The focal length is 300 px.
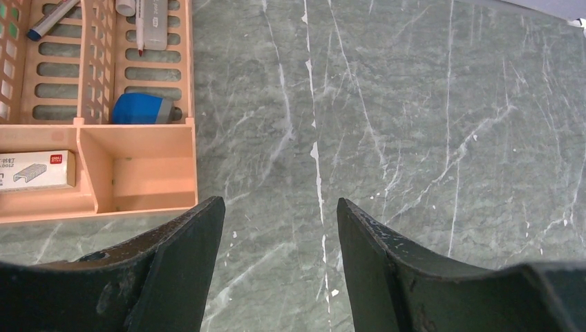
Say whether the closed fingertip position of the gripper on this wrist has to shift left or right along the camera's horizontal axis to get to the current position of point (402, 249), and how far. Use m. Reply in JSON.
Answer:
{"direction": "right", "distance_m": 0.037}

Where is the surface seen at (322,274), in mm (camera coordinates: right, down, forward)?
(34, 120, 333)

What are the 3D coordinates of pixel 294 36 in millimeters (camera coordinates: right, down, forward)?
(2, -178, 403)

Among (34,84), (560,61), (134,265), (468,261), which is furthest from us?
(560,61)

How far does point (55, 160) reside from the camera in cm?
25.2

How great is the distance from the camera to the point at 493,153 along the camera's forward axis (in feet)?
1.477

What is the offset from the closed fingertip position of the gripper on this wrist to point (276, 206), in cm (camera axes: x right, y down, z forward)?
(-1.2, 2.6, 18.9)

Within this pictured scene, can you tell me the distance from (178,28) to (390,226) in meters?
0.351

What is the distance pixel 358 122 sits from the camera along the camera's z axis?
0.397 meters

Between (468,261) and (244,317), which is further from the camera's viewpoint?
(468,261)

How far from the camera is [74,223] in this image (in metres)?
0.281

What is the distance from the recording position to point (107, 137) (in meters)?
0.243

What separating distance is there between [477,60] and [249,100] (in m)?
0.397

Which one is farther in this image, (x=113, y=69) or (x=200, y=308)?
(x=113, y=69)

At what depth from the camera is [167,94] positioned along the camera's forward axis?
332 millimetres

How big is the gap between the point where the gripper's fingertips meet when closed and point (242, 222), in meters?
0.186

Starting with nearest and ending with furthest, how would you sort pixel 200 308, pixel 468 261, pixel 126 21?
pixel 200 308, pixel 126 21, pixel 468 261

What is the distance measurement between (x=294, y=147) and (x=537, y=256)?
0.387 metres

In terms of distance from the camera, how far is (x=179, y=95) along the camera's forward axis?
0.336 metres

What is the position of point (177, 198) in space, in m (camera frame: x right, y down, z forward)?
(-0.120, 0.032, 0.310)

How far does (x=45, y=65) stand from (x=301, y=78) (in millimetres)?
281

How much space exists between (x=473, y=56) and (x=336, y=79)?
0.871ft

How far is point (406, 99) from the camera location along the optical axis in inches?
16.91

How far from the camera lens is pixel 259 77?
37.3cm

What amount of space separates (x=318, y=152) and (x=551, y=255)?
0.383 meters

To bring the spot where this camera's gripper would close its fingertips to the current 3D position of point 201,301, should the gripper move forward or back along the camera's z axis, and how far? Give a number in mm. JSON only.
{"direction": "back", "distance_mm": 34}

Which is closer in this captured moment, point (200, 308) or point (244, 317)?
point (200, 308)
